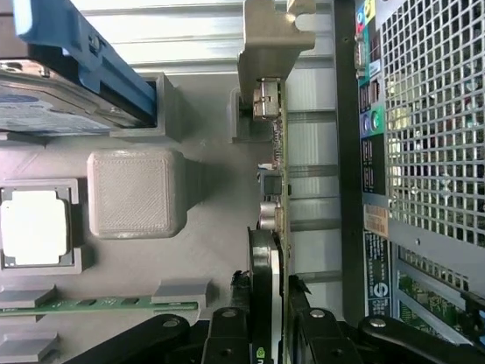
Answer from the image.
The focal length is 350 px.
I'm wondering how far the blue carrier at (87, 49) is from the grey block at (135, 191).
~5.2cm
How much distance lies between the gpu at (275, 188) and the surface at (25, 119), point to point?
~13.1cm
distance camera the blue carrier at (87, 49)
~11.7cm
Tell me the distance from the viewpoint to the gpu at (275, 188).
~14.7cm
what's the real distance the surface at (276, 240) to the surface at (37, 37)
~10.8cm
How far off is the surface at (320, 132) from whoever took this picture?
~25.4cm
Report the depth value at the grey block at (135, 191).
~10.8cm
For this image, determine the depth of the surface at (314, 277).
~25.7cm
